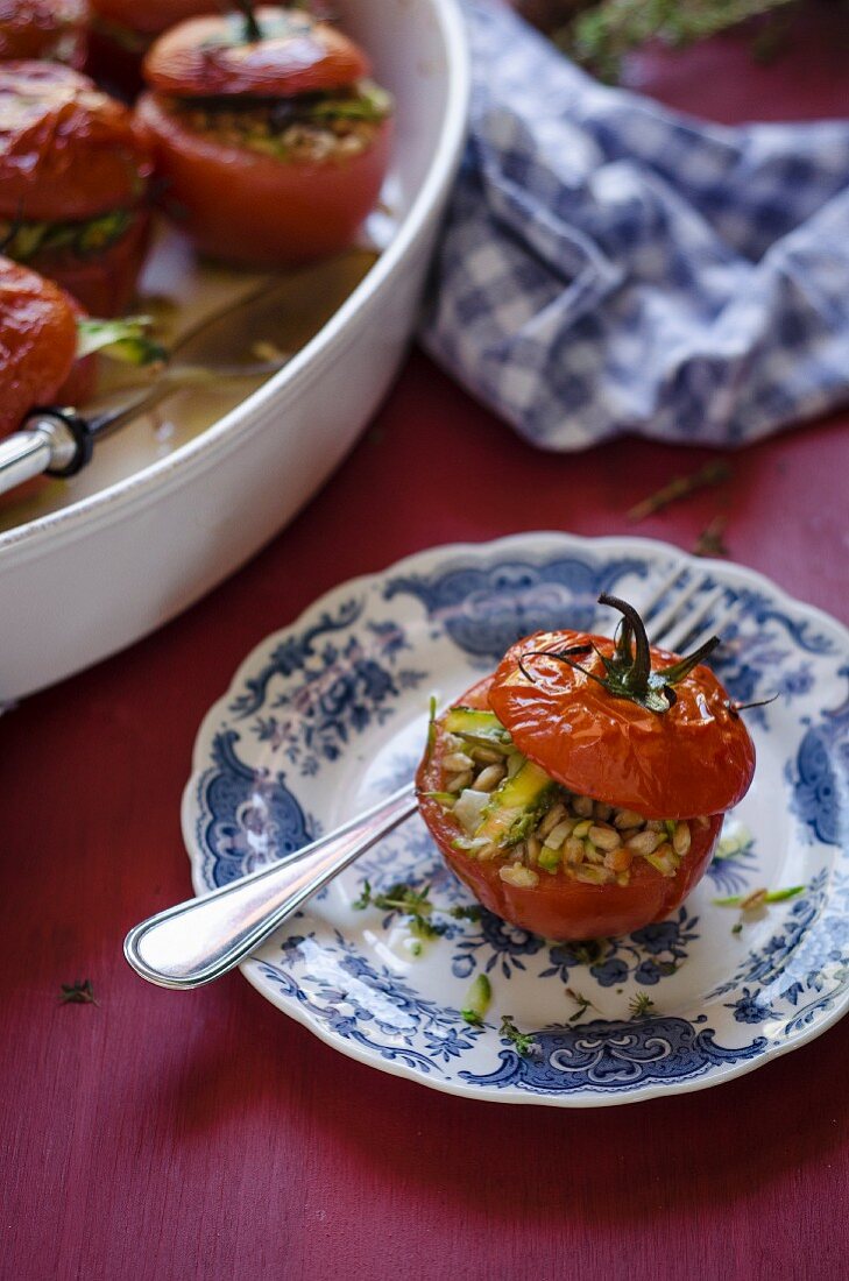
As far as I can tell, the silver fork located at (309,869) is 466 millimeters from the camera.
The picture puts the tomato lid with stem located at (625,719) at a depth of 432 millimeters.
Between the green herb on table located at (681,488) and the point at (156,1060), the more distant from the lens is the green herb on table located at (681,488).
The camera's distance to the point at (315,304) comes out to 620 millimeters.
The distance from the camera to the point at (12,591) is 478 millimeters.
